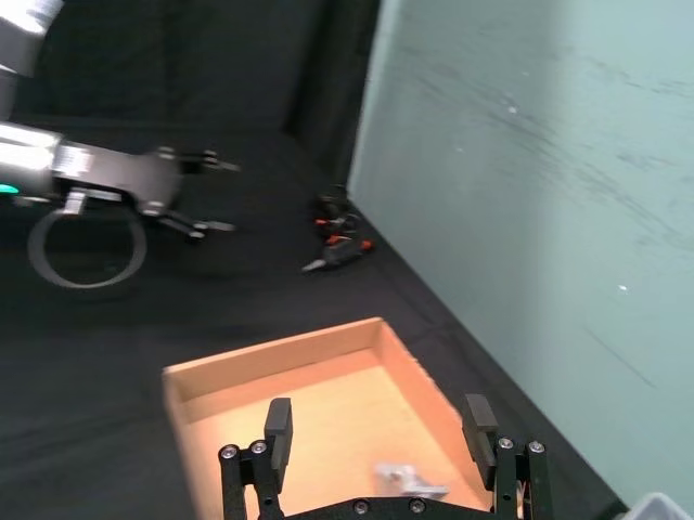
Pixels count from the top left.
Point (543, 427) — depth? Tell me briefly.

Somewhere near 420 millimetres.

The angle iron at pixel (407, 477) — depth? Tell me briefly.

Somewhere near 340 millimetres.

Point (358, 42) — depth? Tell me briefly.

Somewhere near 993 millimetres.

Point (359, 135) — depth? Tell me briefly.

Somewhere near 1154 millimetres.

